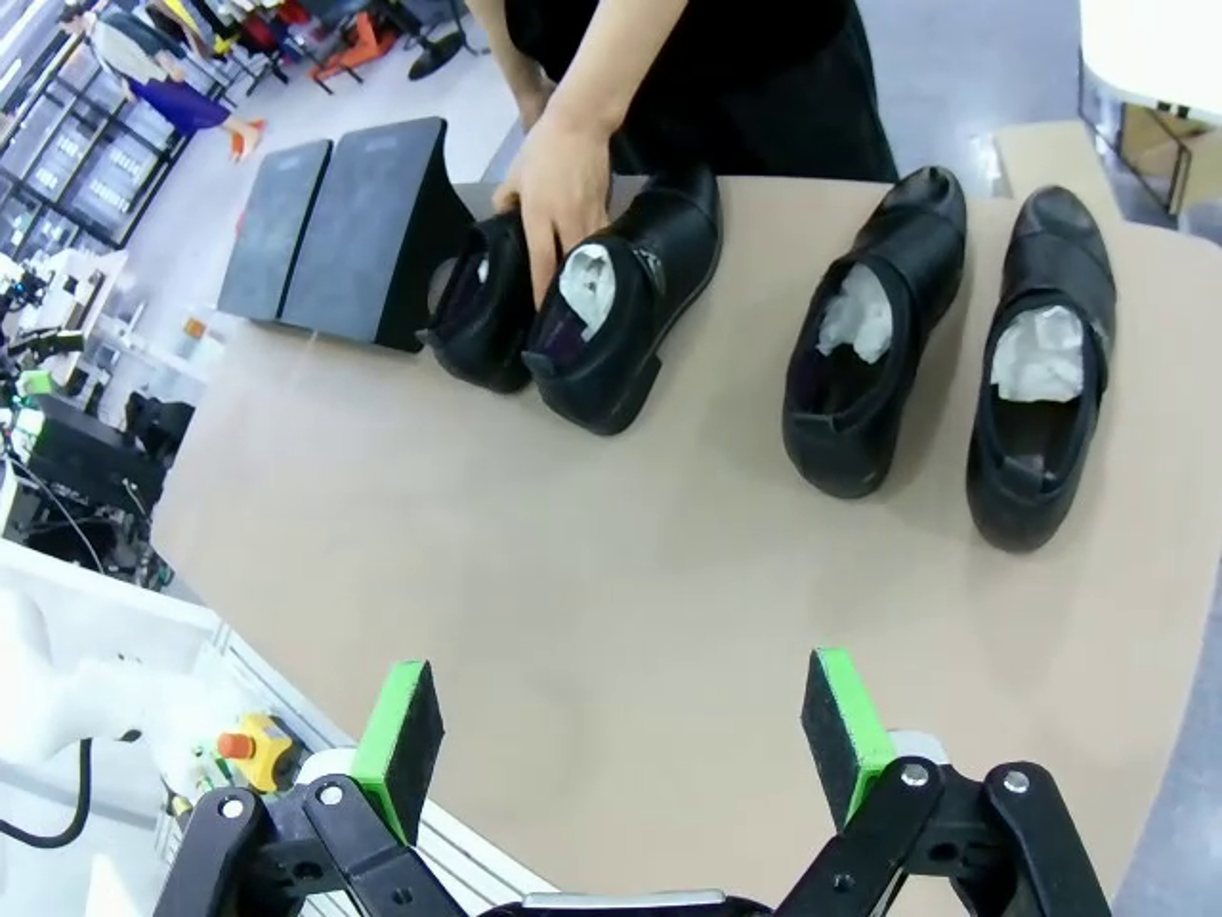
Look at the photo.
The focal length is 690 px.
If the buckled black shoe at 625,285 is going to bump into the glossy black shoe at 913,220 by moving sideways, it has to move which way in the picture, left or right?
right
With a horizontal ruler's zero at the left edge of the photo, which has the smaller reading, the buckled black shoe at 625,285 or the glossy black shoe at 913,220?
the buckled black shoe
